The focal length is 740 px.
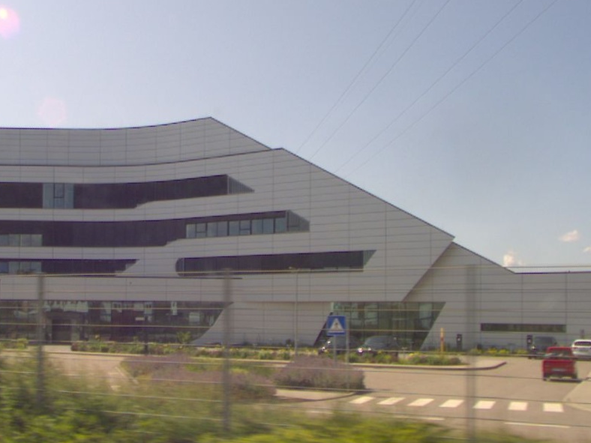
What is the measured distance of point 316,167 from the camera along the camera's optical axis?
237 feet

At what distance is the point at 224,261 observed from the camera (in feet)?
246

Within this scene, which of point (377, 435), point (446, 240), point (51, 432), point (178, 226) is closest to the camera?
point (377, 435)

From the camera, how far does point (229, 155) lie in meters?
77.8

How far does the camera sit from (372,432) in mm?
7128

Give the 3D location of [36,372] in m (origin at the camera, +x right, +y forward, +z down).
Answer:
(-3.39, 9.18, 1.89)

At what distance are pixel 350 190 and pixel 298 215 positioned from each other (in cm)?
555

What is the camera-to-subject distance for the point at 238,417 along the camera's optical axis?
863 cm

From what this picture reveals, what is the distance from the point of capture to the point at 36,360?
9231 millimetres

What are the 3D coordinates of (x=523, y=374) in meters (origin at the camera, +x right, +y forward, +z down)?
(2.11, 7.42, 1.40)

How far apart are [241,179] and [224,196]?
246 cm

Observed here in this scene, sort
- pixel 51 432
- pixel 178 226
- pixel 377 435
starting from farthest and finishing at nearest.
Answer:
pixel 178 226
pixel 51 432
pixel 377 435

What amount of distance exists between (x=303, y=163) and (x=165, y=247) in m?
17.0

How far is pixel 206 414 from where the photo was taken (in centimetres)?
847

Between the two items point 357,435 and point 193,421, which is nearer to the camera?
point 357,435

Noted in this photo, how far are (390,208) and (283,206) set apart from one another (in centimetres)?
1024

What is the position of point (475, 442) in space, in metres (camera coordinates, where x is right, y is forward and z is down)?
(1.68, 7.32, 2.03)

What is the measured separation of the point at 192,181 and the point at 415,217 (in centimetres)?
2324

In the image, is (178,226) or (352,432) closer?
(352,432)

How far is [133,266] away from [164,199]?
7817mm

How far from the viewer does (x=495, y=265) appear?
66.8 metres

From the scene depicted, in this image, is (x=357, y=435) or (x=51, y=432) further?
(x=51, y=432)

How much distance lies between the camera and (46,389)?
912 cm
